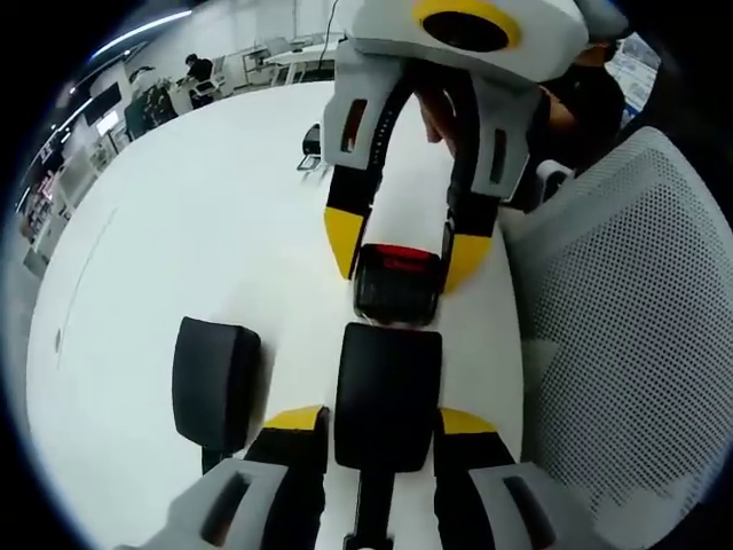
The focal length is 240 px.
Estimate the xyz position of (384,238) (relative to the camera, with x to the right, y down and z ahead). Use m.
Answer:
(0.006, -0.038, 0.179)

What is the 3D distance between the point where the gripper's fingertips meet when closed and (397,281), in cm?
6.6

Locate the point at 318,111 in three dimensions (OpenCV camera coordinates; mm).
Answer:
(-88, -275, 292)

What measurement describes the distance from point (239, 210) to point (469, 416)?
23.0cm

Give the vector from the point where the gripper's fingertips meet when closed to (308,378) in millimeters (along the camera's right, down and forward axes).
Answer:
(-43, -7, 16)

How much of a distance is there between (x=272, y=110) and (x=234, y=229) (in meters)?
0.291

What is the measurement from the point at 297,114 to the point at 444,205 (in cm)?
28.4

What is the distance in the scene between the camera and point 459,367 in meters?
0.139

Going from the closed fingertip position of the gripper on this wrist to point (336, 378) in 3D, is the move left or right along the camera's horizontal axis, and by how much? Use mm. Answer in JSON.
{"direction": "left", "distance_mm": 27}

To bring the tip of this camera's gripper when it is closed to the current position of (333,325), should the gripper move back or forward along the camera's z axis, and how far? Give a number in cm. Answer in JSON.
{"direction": "forward", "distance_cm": 3.1}

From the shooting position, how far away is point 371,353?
0.358 ft

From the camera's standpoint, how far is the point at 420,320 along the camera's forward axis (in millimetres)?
133

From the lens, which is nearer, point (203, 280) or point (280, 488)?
point (280, 488)

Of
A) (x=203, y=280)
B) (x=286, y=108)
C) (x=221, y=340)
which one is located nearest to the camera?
(x=221, y=340)

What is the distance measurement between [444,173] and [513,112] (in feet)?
0.516

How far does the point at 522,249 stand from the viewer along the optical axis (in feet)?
0.594

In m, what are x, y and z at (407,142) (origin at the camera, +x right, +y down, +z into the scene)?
(0.037, -0.176, 0.250)

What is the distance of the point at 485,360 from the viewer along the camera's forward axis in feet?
0.463

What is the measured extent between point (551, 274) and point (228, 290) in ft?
0.801

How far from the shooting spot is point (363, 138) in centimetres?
9.3

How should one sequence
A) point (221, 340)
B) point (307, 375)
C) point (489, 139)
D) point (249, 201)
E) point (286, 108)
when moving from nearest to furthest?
point (489, 139)
point (221, 340)
point (307, 375)
point (249, 201)
point (286, 108)

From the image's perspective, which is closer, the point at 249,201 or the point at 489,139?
the point at 489,139

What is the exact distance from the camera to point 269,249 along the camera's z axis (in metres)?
0.170

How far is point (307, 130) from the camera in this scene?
0.847ft

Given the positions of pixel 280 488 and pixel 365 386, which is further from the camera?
pixel 365 386

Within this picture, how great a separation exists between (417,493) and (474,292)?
0.454 ft

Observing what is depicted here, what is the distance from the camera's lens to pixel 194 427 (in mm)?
88
